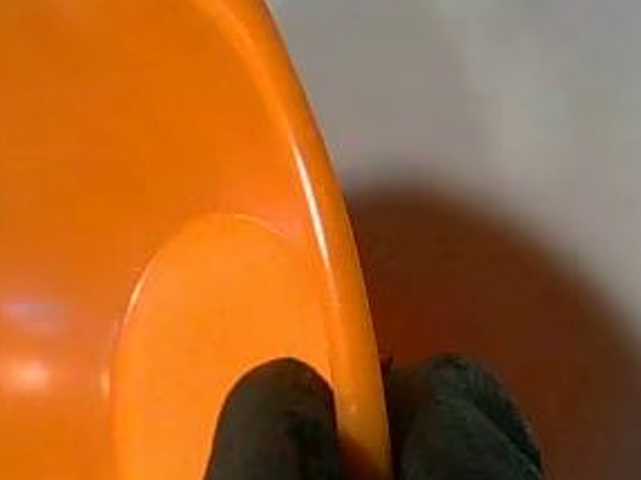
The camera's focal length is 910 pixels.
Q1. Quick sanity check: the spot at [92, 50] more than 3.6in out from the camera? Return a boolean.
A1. true

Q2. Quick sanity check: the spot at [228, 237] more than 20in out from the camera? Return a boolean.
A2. false

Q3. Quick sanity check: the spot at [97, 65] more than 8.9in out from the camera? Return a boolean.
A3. false

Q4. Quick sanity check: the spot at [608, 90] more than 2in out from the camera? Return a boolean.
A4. true

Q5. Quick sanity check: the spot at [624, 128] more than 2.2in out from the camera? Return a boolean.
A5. true

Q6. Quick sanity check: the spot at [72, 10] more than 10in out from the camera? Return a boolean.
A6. false

